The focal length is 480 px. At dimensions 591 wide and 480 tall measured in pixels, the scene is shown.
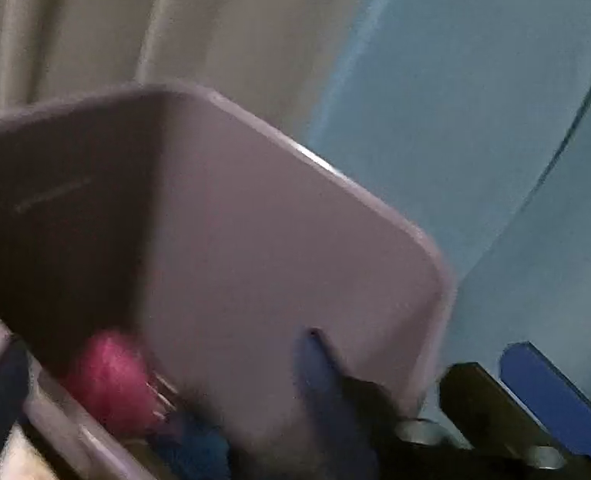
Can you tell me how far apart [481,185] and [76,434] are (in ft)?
0.771

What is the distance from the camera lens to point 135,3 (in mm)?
285

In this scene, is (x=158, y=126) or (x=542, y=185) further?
(x=158, y=126)

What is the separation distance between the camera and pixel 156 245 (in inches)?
14.74

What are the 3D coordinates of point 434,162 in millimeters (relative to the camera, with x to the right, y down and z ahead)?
(84, -44, 266)

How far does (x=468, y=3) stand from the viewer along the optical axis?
8.56 inches

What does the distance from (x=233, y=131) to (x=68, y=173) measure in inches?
4.46

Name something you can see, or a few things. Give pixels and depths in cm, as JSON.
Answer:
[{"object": "lilac bin", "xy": [169, 274], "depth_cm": 38.3}]

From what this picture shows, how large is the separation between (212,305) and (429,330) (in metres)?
0.198

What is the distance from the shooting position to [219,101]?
0.304 meters

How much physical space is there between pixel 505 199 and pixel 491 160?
2.3 cm

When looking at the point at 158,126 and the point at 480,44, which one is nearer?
the point at 480,44

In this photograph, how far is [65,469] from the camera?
136 mm

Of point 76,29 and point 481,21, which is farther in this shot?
point 76,29

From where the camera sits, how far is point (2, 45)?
0.287 m

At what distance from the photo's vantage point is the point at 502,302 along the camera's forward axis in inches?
9.60

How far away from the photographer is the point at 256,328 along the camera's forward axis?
362 millimetres

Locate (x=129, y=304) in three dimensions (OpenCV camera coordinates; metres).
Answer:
(-0.150, 0.060, 0.408)
